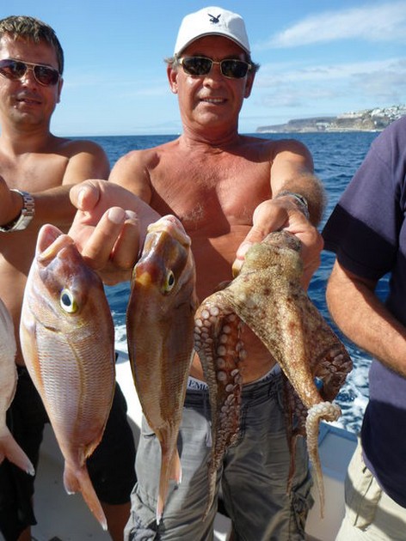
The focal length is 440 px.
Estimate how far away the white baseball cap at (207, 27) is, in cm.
90.5
